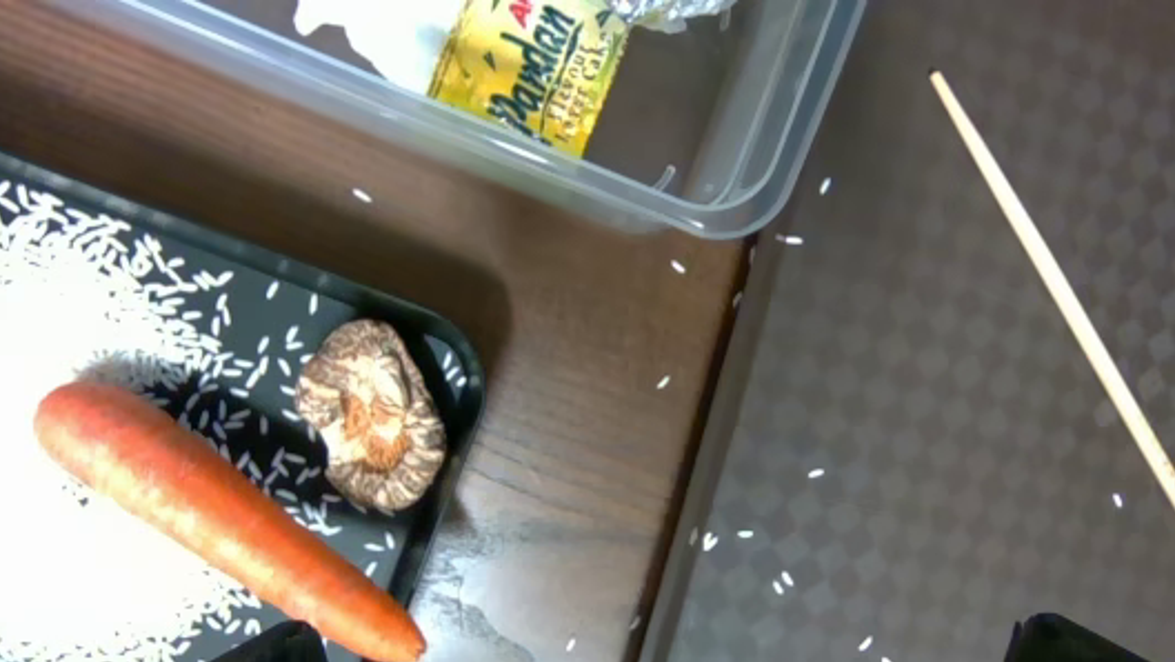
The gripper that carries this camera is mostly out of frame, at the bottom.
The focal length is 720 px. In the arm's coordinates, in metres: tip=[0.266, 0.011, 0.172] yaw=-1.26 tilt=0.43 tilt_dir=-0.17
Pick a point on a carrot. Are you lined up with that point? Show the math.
Carrot: at (143, 463)
Going straight down, the gripper lands at: (566, 451)
Gap right in the image: about -0.125 m
Gap up in the image: about 0.006 m
Image right, in the arm's axes = (cos(yaw), sin(yaw)) = (cos(-1.26), sin(-1.26)) = (0.306, -0.952)
Image up, in the arm's axes = (-sin(yaw), cos(yaw)) = (0.952, 0.306)
Move = gap right * image right + gap up * image up = -0.125 * (0.306, -0.952) + 0.006 * (0.952, 0.306) = (-0.033, 0.121) m
Goal = tip + move = (0.266, 0.011) + (-0.033, 0.121) = (0.233, 0.132) m
Length of the move = sqrt((-0.033)^2 + 0.121^2) = 0.125 m
Lined up (within 0.02 m)? 0.125 >= 0.02, so no
